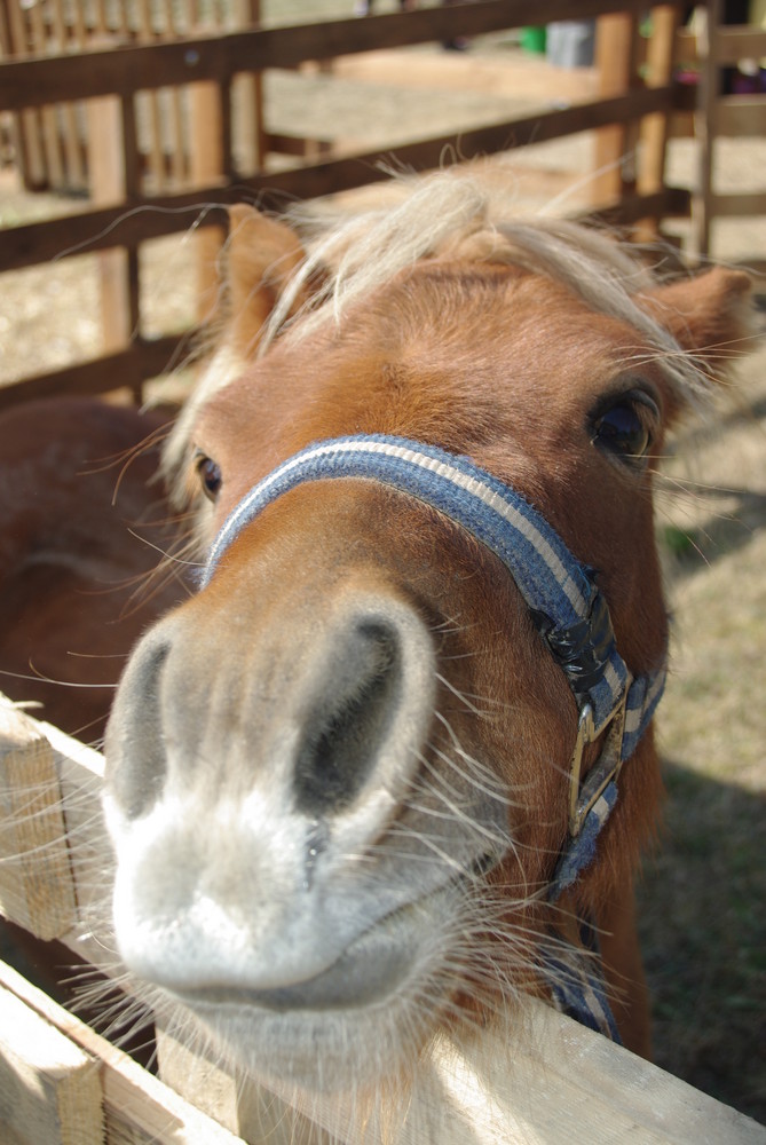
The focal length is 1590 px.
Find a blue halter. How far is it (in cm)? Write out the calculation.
Position in the image: (536, 582)
Opposite edges: (357, 440), (632, 751)
Size in pixels = sqrt((632 - 357)^2 + (751 - 440)^2) = 415 px
True size: about 12.9 cm
Depth = focal length * true size / size in pixels = 1590 * 12.9 / 415 = 49.4 cm
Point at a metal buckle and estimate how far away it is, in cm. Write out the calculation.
Position in the image: (601, 764)
Opposite edges: (570, 836), (629, 677)
Size in pixels = sqrt((629 - 570)^2 + (836 - 677)^2) = 170 px
True size: about 5.7 cm
Depth = focal length * true size / size in pixels = 1590 * 5.7 / 170 = 53.3 cm
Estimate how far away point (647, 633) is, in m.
0.57
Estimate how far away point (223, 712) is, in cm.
40.7
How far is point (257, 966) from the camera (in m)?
0.40
